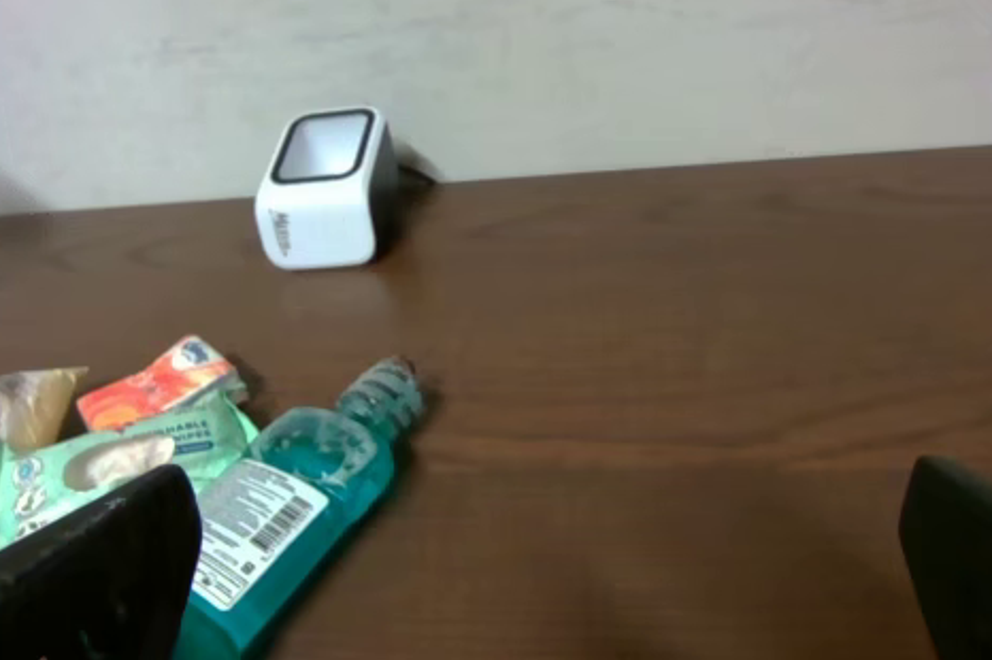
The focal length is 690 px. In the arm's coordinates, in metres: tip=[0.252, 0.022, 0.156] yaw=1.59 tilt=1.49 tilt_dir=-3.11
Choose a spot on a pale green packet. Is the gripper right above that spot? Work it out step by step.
Pale green packet: pixel (39, 484)
Going straight down, the gripper lands: below the image
Gap right in the image ≈ -0.237 m
Gap up in the image ≈ 0.148 m
Image right, in the arm's axes = (cos(yaw), sin(yaw)) = (cos(1.59), sin(1.59)) = (-0.019, 1.000)
Image up, in the arm's axes = (-sin(yaw), cos(yaw)) = (-1.000, -0.019)
Move = gap right * image right + gap up * image up = -0.237 * (-0.019, 1.000) + 0.148 * (-1.000, -0.019) = (-0.143, -0.240) m
New position = tip + move = (0.252, 0.022) + (-0.143, -0.240) = (0.109, -0.218) m
Length of the move = sqrt((-0.143)^2 + (-0.240)^2) = 0.279 m
Lined up (within 0.02 m)? 0.279 >= 0.02, so no
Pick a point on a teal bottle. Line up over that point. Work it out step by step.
Teal bottle: pixel (294, 495)
Going straight down, the gripper lands: below the image
Gap right in the image ≈ -0.118 m
Gap up in the image ≈ 0.132 m
Image right, in the arm's axes = (cos(yaw), sin(yaw)) = (cos(1.59), sin(1.59)) = (-0.019, 1.000)
Image up, in the arm's axes = (-sin(yaw), cos(yaw)) = (-1.000, -0.019)
Move = gap right * image right + gap up * image up = -0.118 * (-0.019, 1.000) + 0.132 * (-1.000, -0.019) = (-0.130, -0.121) m
New position = tip + move = (0.252, 0.022) + (-0.130, -0.121) = (0.122, -0.099) m
Length of the move = sqrt((-0.130)^2 + (-0.121)^2) = 0.178 m
Lined up already (within 0.02 m)? 0.178 >= 0.02, so no
